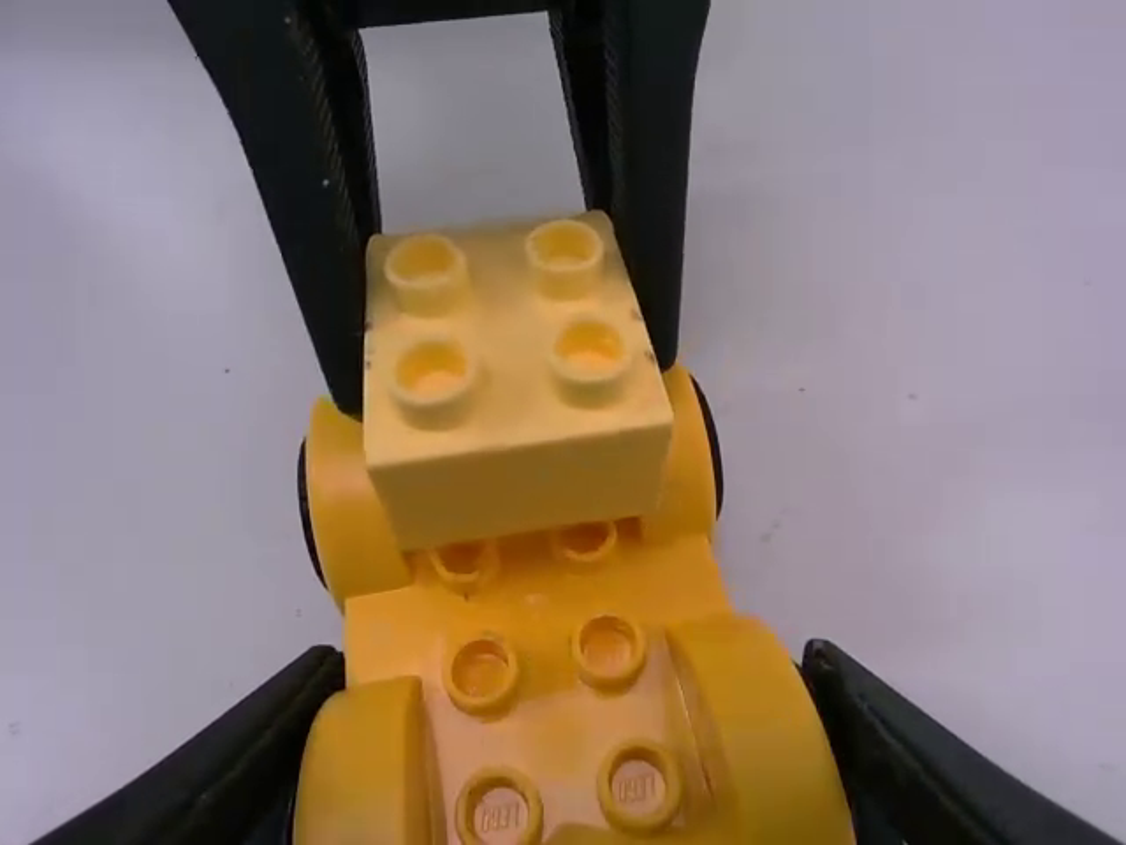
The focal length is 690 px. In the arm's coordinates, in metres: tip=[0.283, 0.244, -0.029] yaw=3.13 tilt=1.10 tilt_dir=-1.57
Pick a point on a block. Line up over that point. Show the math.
Block: at (518, 414)
Where the gripper would land: (570, 683)
Gap right in the picture ~ -0.004 m
Gap up in the picture ~ 0.015 m
Picture right, in the arm's axes = (cos(yaw), sin(yaw)) = (cos(3.13), sin(3.13)) = (-1.000, 0.012)
Picture up, in the arm's axes = (-sin(yaw), cos(yaw)) = (-0.012, -1.000)
Move = gap right * picture right + gap up * picture up = -0.004 * (-1.000, 0.012) + 0.015 * (-0.012, -1.000) = (0.004, -0.015) m
Goal = tip + move = (0.283, 0.244) + (0.004, -0.015) = (0.287, 0.229) m
Length of the move = sqrt(0.004**2 + (-0.015)**2) = 0.016 m
Lined up before the move (within 0.02 m)? 0.016 < 0.02, so yes
